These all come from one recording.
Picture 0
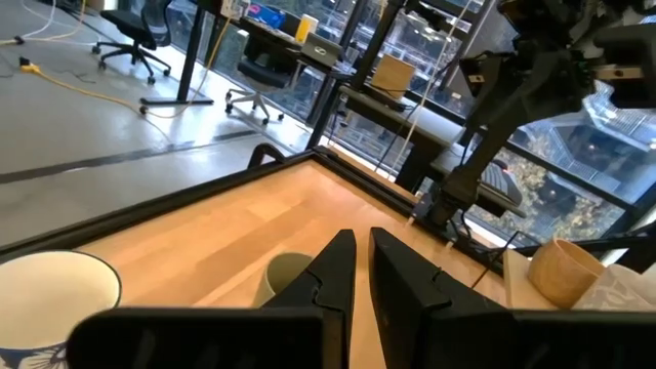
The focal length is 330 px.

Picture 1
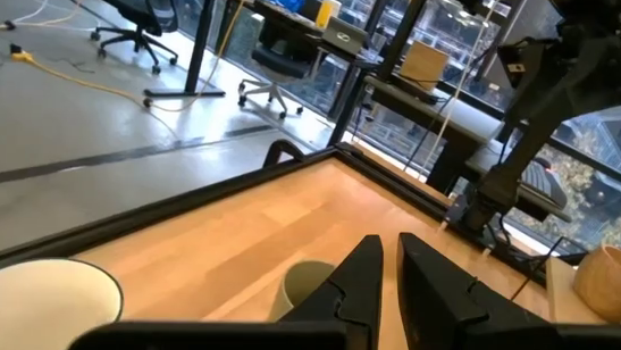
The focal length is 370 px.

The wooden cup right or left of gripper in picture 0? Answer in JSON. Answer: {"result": "right"}
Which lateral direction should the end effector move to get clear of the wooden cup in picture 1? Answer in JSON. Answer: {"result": "left"}
